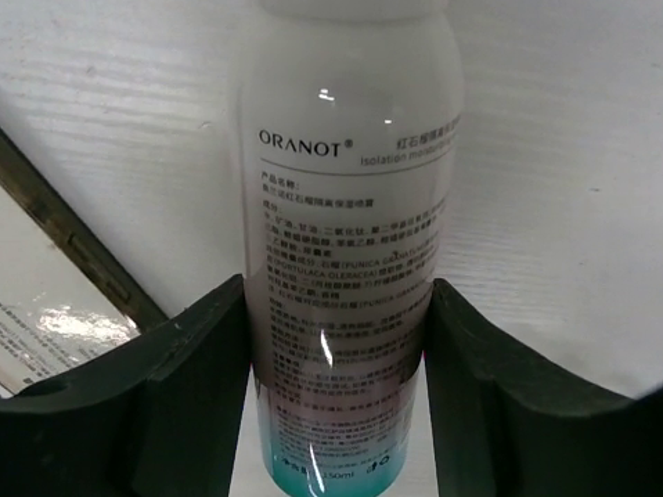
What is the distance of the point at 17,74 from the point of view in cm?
12.1

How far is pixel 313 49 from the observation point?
7.5cm

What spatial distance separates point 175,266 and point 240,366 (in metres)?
0.043

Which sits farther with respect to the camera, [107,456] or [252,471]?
[252,471]

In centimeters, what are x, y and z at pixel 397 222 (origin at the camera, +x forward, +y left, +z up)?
(9.0, -1.1, 0.4)

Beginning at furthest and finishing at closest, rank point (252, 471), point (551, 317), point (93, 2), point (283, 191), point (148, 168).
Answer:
point (252, 471) → point (551, 317) → point (148, 168) → point (93, 2) → point (283, 191)

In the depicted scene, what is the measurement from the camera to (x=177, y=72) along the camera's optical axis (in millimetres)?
121

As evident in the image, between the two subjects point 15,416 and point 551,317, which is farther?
point 551,317

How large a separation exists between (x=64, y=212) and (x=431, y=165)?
0.099 meters

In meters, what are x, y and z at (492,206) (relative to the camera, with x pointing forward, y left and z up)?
(0.145, -0.044, 0.011)

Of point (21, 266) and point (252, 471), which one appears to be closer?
point (21, 266)

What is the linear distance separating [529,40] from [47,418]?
0.378 ft

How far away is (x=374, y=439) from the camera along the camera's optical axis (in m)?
0.125

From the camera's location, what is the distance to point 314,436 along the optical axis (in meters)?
0.120

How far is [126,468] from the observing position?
0.226ft

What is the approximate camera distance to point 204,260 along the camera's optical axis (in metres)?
0.154

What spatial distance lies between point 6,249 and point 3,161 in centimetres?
2.3

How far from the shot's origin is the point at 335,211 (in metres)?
0.086

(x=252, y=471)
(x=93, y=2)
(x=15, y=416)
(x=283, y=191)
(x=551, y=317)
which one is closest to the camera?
(x=15, y=416)

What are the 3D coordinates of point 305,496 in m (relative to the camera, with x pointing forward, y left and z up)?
(0.135, 0.006, -0.061)

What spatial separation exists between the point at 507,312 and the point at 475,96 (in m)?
0.074

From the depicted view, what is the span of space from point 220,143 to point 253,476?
148 millimetres

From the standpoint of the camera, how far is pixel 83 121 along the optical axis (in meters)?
0.128
